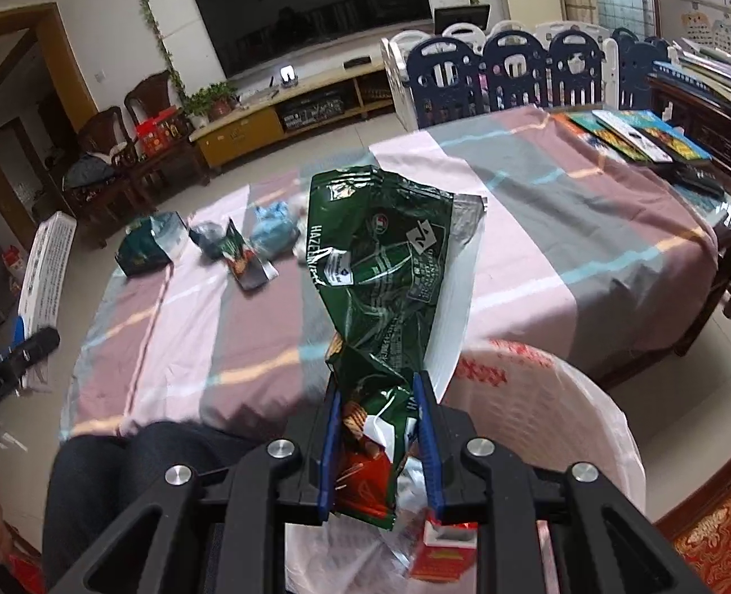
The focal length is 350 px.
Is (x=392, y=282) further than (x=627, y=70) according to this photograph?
No

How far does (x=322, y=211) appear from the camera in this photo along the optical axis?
0.414 ft

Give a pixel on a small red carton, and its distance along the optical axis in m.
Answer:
[443, 555], 0.268 m

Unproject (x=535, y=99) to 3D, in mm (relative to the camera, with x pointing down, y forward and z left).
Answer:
(-1022, 1416, -864)

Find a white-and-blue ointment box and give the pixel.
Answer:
[47,273]

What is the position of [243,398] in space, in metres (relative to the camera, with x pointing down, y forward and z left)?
(0.105, 0.332, 0.127)

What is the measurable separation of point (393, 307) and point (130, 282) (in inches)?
27.42

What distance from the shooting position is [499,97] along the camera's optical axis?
1422mm

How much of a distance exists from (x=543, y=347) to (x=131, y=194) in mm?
2896

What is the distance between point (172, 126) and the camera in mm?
2086

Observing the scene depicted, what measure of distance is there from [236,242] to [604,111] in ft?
2.40

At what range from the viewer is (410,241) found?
0.12 meters

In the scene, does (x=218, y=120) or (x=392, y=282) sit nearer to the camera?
(x=392, y=282)

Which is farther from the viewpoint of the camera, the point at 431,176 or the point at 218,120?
the point at 218,120

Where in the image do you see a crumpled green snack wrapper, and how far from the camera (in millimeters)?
(387, 267), 120 millimeters

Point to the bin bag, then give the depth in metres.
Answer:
[556,391], 0.260 metres

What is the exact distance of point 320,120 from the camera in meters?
2.22

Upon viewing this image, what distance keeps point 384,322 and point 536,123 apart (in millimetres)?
699

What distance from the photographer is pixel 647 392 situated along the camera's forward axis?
0.58 metres

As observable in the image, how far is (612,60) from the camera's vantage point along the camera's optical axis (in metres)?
1.19

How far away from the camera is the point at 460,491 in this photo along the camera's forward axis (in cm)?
6.5
